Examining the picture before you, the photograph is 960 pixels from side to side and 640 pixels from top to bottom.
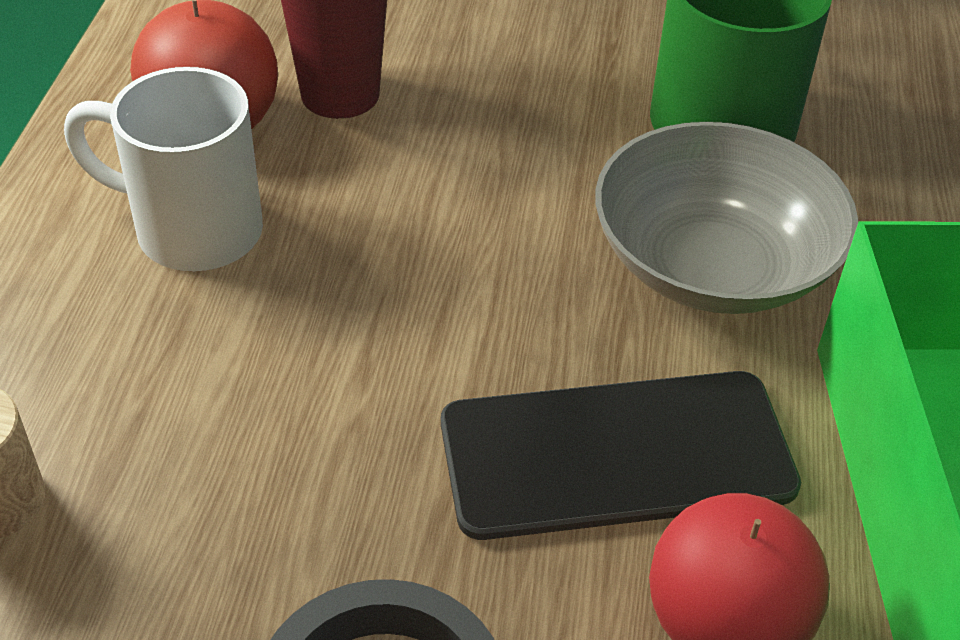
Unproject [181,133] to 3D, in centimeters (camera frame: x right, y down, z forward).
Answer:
(-15.9, -10.0, 70.6)

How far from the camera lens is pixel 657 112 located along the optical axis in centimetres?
77.4

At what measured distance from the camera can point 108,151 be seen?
0.76 metres

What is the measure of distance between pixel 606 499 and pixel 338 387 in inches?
5.64

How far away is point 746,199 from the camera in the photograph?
728mm

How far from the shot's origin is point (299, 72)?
2.521 feet

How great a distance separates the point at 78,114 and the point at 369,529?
10.51 inches

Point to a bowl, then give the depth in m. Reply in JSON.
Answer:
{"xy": [725, 216], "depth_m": 0.727}

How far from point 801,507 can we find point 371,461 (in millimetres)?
198

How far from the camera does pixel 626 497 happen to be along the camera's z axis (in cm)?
59.3

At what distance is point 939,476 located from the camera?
0.51m

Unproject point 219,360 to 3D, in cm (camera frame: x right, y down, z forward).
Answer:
(-12.8, 2.0, 65.2)

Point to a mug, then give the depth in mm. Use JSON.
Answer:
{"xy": [180, 185], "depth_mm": 650}

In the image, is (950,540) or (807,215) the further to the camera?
(807,215)

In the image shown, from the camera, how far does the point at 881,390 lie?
572 mm

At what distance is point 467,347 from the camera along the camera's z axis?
66.2cm

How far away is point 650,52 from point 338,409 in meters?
0.34

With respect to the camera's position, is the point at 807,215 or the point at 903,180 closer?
the point at 807,215

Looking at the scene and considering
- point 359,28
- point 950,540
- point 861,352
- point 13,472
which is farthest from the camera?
point 359,28
